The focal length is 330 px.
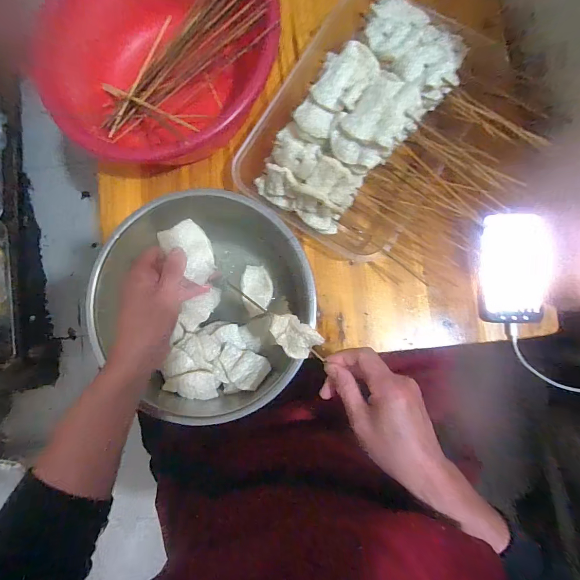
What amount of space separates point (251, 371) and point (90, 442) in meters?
0.210

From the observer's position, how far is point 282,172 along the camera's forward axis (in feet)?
1.461

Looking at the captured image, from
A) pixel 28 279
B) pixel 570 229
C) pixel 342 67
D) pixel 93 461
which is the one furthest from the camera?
pixel 28 279

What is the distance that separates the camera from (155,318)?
36.3 cm

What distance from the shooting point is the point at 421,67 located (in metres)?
0.402

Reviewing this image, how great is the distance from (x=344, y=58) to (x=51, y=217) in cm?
123.9

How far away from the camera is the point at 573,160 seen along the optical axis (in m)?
0.460

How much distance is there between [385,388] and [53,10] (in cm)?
68.0

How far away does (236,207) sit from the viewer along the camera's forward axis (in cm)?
49.6

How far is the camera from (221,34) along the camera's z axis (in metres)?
0.479

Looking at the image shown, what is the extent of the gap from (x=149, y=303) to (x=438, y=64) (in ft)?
1.403

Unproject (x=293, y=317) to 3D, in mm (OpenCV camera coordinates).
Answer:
(2, 31, 366)

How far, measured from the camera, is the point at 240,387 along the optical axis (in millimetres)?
450

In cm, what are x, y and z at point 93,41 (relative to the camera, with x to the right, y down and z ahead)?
(-31.9, -40.2, 50.5)

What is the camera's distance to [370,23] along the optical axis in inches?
16.41

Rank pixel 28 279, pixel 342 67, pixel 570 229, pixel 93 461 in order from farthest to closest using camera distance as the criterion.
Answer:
1. pixel 28 279
2. pixel 570 229
3. pixel 342 67
4. pixel 93 461

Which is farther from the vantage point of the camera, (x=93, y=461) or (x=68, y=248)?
(x=68, y=248)

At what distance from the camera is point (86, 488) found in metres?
0.315

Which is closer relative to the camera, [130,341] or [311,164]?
[130,341]

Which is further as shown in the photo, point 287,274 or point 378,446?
point 287,274

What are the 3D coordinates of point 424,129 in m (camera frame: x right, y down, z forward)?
(0.190, -0.230, 0.499)

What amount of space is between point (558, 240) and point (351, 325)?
0.981 ft

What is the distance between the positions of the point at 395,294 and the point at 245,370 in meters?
0.258
